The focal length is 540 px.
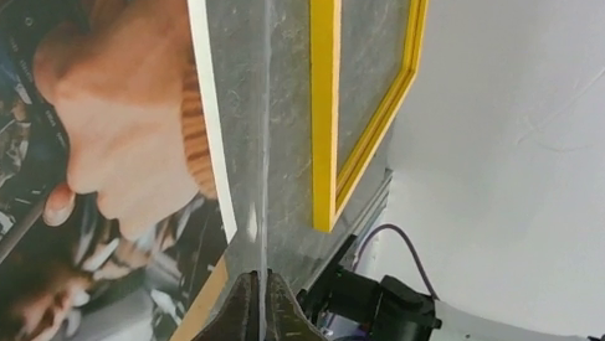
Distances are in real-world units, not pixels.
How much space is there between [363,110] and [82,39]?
0.492m

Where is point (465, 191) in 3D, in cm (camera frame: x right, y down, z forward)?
(27.6, 3.8, 93.8)

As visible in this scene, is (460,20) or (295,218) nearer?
(295,218)

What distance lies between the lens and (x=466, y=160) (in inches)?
35.99

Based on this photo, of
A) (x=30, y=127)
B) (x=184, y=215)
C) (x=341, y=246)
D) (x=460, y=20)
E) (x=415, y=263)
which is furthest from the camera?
(x=415, y=263)

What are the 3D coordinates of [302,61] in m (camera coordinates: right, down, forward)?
(-0.001, -0.088, 0.447)

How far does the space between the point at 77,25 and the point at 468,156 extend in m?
0.795

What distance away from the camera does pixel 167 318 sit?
32.3cm

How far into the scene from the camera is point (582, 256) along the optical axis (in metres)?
0.900

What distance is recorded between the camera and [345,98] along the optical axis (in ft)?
1.898

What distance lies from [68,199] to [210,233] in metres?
0.151

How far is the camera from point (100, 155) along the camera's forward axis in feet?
0.746

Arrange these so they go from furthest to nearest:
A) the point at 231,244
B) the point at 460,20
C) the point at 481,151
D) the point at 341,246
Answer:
the point at 481,151, the point at 460,20, the point at 341,246, the point at 231,244

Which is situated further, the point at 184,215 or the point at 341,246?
the point at 341,246

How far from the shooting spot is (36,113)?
0.187 metres

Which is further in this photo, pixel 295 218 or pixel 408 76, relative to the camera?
pixel 408 76

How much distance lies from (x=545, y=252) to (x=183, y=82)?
0.817 meters

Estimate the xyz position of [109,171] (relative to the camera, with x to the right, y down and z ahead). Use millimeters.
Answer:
(-86, 1, 236)

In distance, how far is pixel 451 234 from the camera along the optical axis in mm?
983

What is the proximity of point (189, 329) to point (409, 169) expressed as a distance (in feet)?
2.194

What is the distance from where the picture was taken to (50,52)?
0.615ft

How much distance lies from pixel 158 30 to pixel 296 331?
19.2cm

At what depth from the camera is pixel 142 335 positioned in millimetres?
298
